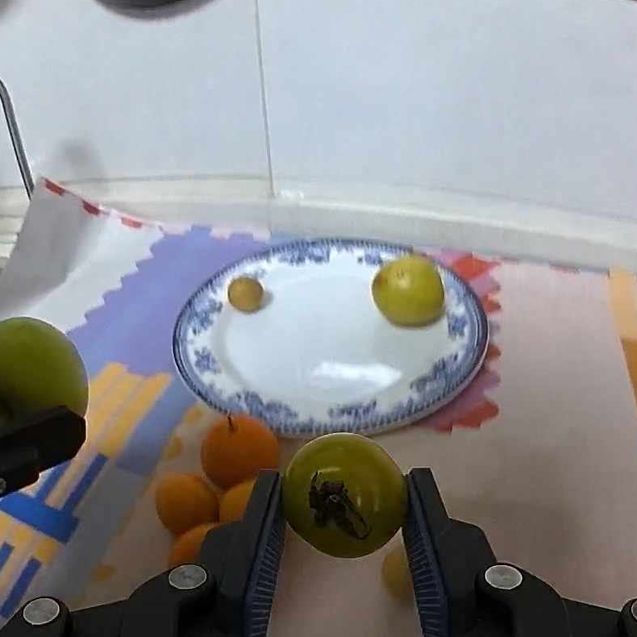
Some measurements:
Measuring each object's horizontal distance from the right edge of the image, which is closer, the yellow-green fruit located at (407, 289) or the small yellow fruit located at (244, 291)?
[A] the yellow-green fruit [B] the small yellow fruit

[A]

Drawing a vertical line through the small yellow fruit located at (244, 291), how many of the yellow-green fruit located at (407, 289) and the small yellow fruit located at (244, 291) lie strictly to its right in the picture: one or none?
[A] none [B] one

[B]

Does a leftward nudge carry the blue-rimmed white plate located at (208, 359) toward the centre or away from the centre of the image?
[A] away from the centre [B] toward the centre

[A]

